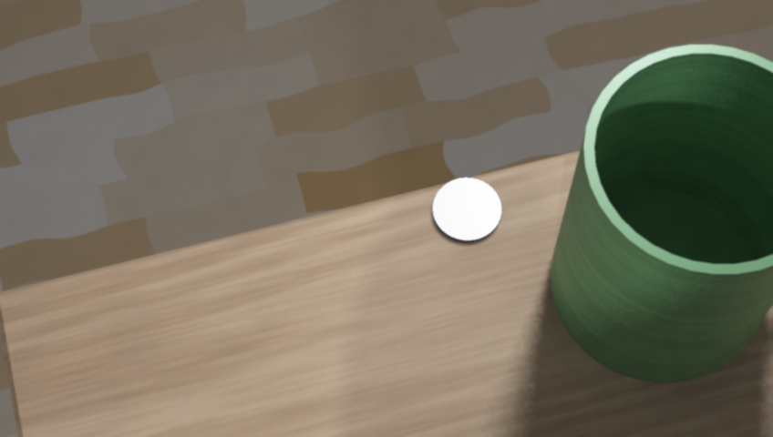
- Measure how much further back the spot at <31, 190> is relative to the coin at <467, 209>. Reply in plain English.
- The spot at <31, 190> is farther from the camera than the coin at <467, 209> by 98.6 centimetres.
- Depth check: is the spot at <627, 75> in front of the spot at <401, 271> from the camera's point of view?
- yes
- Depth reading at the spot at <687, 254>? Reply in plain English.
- Along the camera's viewing axis, the spot at <687, 254> is 50.6 centimetres out.
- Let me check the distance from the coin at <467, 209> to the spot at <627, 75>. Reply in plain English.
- Measured in 3D, the distance from the coin at <467, 209> to the spot at <627, 75> is 10.4 centimetres.
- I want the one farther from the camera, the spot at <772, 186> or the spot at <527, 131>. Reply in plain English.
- Between the spot at <772, 186> and the spot at <527, 131>, the object deeper in the scene is the spot at <527, 131>.
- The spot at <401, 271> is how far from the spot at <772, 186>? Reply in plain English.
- As the crow flies, the spot at <772, 186> to the spot at <401, 271> is 12.8 centimetres.
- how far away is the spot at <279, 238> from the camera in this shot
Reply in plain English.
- From where the picture was taken, the spot at <279, 238> is about 51.3 centimetres away.
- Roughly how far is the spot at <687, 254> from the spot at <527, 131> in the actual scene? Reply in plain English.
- The spot at <687, 254> and the spot at <527, 131> sit about 102.8 centimetres from each other.
